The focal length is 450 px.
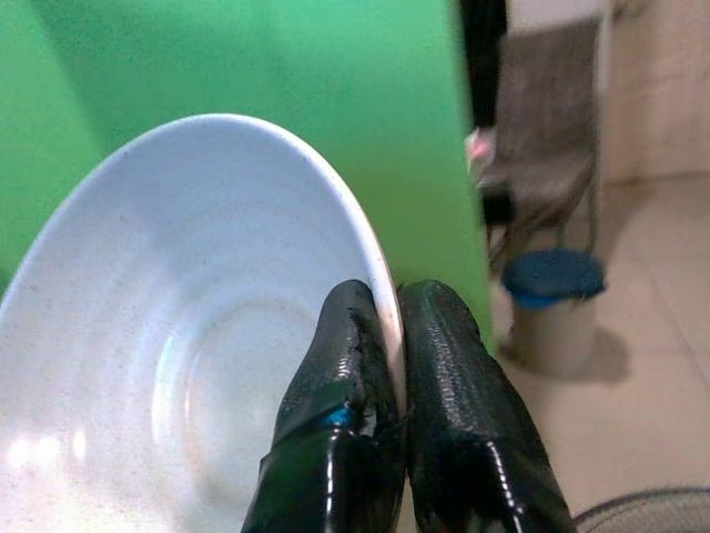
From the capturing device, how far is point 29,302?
15.5 centimetres

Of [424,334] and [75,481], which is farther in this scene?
[75,481]

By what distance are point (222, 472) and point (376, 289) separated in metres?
0.105

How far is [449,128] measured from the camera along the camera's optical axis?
19.7 centimetres

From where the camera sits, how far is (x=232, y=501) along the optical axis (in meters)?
0.143

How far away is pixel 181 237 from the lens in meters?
0.158

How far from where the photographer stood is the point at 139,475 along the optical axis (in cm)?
15.4

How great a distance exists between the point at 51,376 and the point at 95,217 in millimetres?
60

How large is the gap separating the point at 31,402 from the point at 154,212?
0.262 feet

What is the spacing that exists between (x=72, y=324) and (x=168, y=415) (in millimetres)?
48

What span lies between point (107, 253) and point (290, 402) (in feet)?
0.408

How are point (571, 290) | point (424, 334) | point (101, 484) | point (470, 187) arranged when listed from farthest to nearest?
point (571, 290), point (470, 187), point (101, 484), point (424, 334)

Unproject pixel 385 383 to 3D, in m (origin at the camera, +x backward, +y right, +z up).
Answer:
(-0.067, 0.004, -0.018)

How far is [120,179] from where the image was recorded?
150mm

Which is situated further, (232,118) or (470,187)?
(470,187)

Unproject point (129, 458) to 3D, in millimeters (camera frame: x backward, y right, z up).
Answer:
(-157, -79, -68)

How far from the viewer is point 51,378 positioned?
0.160 metres

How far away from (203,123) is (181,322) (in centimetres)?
7.4

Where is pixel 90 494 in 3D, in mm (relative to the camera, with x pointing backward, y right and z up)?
(-152, -89, -78)

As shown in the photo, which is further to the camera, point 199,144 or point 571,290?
point 571,290

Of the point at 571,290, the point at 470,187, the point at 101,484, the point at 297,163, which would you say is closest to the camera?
the point at 297,163

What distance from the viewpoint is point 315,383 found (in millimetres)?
65

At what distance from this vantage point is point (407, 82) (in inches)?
7.34
